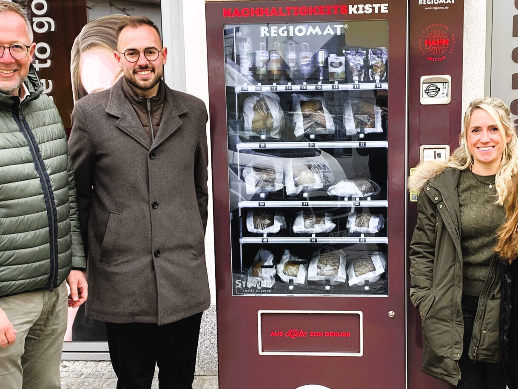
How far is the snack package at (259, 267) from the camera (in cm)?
389.5
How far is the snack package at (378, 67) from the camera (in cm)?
356.8
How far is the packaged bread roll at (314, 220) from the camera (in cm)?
384.4
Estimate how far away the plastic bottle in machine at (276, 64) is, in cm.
363.9
